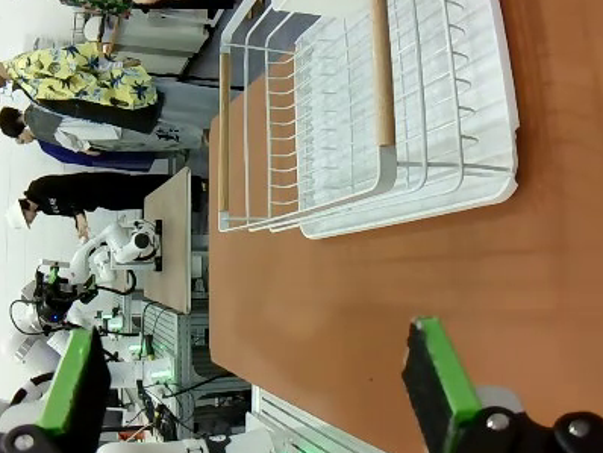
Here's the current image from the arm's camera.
- Please identify which of the spot at (215,347) and the spot at (550,255) is nearest the camera.
- the spot at (550,255)
- When you look at this picture and think about how far things are from the camera, which would you say is nearer, the spot at (561,126) or the spot at (487,287)?
- the spot at (561,126)
- Depth to the spot at (223,344), please.
- approximately 1.246 meters
- Can you tell how far the spot at (174,350) is from the camera?
- approximately 2.262 meters
- How far from the spot at (174,350) is the spot at (550,255)?
- approximately 2.048 meters
